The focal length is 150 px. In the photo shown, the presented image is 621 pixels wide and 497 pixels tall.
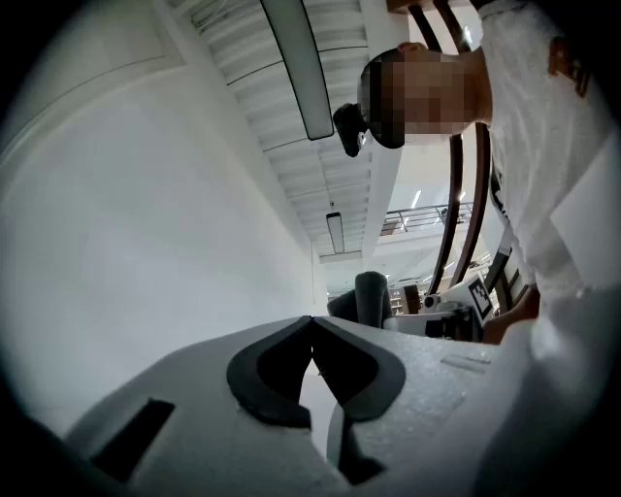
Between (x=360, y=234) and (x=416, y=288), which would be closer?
(x=416, y=288)

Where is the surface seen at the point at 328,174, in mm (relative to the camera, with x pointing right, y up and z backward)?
(212, 871, -1638)

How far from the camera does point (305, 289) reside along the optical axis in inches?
84.08

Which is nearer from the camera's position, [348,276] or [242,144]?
[242,144]

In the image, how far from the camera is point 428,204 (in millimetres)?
4311

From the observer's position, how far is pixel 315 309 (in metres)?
2.637

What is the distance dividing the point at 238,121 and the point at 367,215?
218.1cm

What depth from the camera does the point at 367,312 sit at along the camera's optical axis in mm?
154

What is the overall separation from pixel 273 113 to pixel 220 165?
76.1 cm

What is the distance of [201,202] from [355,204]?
202.7 centimetres

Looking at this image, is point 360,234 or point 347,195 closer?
point 347,195

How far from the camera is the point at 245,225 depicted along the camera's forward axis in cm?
94.2

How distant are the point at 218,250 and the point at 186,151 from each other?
50.7 cm

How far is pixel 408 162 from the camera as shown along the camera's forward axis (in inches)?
118.07

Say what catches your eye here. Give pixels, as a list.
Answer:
- white shirt (553, 193)

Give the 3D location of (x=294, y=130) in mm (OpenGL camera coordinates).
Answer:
(-151, 1093, -1157)

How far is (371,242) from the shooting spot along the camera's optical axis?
297.6 cm

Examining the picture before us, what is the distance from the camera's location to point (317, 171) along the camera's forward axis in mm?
1593
